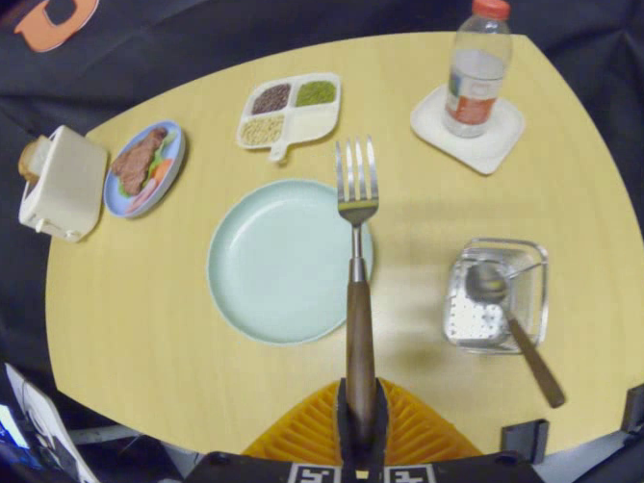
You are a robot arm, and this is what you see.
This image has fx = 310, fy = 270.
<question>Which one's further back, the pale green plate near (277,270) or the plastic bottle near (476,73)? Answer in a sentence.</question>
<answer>Comparing the plastic bottle near (476,73) and the pale green plate near (277,270), the more distant object is the pale green plate.</answer>
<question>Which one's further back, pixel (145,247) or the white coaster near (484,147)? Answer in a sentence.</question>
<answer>Comparing the white coaster near (484,147) and pixel (145,247), the more distant object is pixel (145,247).</answer>
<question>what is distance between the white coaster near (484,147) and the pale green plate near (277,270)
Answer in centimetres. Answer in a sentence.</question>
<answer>Between the white coaster near (484,147) and the pale green plate near (277,270), the distance is 32 centimetres.</answer>
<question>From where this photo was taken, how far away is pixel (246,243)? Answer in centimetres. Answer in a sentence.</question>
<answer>The z-distance from the camera to pixel (246,243) is 39 centimetres.</answer>
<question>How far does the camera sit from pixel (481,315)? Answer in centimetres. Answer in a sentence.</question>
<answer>From the lens, pixel (481,315) is about 28 centimetres away.</answer>
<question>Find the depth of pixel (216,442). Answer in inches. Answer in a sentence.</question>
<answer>The z-distance from the camera to pixel (216,442) is 13 inches.</answer>
